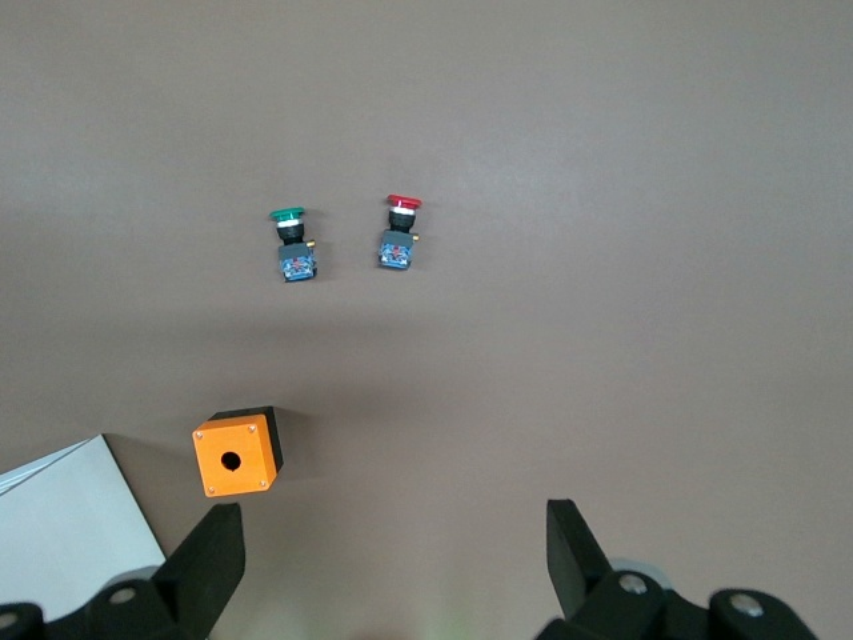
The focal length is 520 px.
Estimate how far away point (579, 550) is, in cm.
12.0
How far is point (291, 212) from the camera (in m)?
0.563
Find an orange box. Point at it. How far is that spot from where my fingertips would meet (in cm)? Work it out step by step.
Where the fingertips would meet: at (395, 509), depth ~ 16.4 cm
Orange box: at (237, 447), depth ~ 56.5 cm
Forward = object depth - fingertip depth = 56.5 - 16.4 = 40.1 cm
Right of the fingertips ~ -20.0 cm
Down from the fingertips ~ 7.8 cm
Distance = sqrt(forward**2 + right**2 + down**2) = sqrt(40.1**2 + (-20.0)**2 + 7.8**2) = 45.5 cm
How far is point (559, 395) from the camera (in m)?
0.623
